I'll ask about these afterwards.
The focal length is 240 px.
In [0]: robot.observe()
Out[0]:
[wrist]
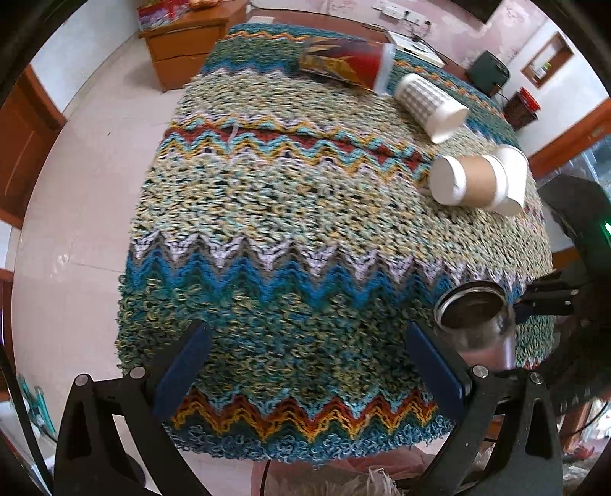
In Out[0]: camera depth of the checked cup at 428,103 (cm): 21.6
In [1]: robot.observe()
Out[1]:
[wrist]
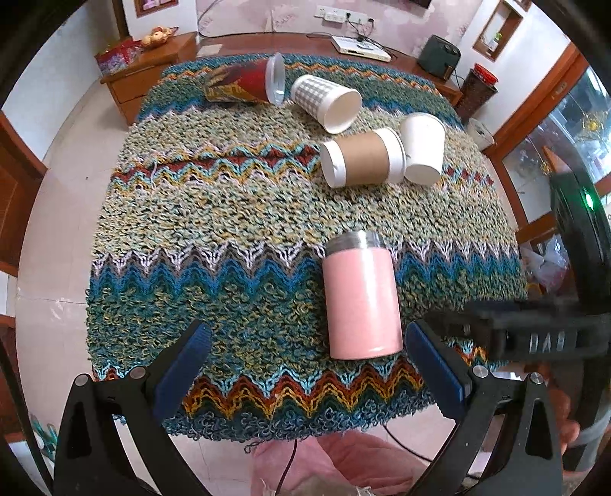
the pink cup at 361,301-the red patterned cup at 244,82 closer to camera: pink cup
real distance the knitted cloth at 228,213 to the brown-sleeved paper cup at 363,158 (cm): 15.8
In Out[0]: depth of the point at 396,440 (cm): 17.0
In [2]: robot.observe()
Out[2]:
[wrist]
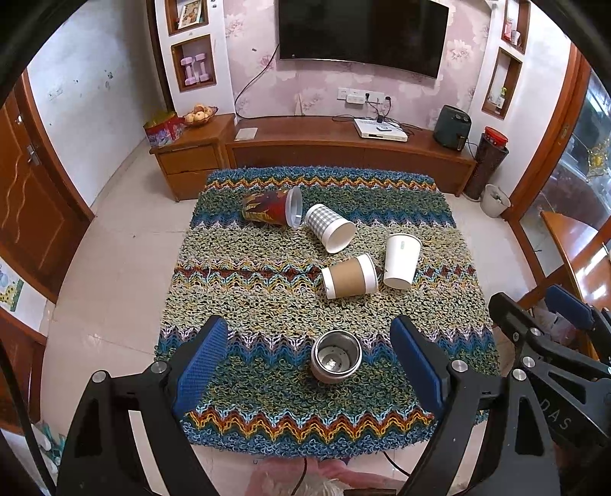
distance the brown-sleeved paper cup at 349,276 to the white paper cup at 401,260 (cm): 10.2
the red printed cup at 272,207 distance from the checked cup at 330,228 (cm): 12.5
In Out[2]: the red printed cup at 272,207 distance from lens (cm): 45.4
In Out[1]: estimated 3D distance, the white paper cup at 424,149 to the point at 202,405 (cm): 39.4
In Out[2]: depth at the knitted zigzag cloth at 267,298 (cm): 41.1
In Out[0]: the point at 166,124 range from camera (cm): 92.2
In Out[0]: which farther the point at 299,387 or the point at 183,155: point at 183,155
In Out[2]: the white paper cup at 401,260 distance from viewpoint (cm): 39.0
